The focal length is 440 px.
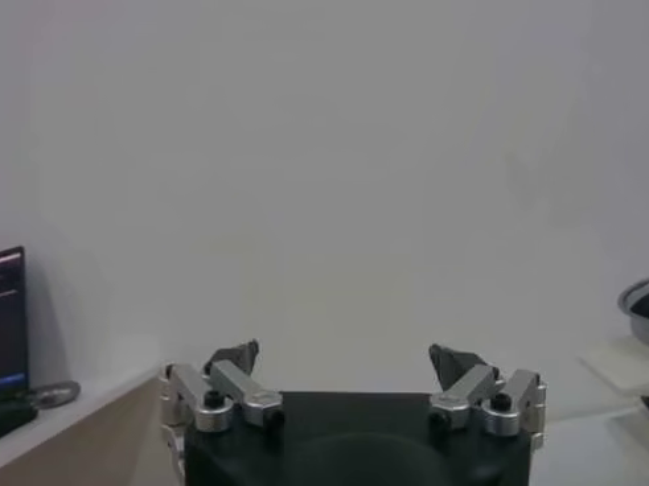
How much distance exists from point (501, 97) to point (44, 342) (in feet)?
2.803

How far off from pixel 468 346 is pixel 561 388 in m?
0.140

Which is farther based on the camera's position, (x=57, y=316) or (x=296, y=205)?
(x=57, y=316)

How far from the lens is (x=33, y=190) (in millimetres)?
759

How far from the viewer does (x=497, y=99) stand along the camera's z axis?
0.610 meters

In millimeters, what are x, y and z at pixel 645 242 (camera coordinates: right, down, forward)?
(437, -1, 581)

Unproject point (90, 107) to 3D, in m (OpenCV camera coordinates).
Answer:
(-0.394, -0.228, 0.732)

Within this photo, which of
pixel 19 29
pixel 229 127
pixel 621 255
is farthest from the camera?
pixel 19 29

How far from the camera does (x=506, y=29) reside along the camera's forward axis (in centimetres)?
60.4

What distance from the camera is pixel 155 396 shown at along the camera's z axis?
0.737 m

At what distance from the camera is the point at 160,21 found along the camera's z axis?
2.307ft

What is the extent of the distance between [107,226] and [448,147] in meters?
0.568

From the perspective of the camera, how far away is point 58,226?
2.470 feet

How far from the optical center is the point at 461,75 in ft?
2.029

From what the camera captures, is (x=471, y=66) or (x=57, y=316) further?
(x=57, y=316)

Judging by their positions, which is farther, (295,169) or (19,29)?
(19,29)

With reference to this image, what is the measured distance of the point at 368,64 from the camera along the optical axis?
643 millimetres

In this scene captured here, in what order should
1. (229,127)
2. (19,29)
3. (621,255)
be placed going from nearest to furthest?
(621,255) < (229,127) < (19,29)

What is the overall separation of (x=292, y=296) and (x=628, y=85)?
556 millimetres

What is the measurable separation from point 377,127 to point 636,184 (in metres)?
0.362

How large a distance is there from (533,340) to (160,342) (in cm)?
58.5

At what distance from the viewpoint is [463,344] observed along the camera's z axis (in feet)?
2.086

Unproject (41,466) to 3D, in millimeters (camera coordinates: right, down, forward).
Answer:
(-510, 403, 778)
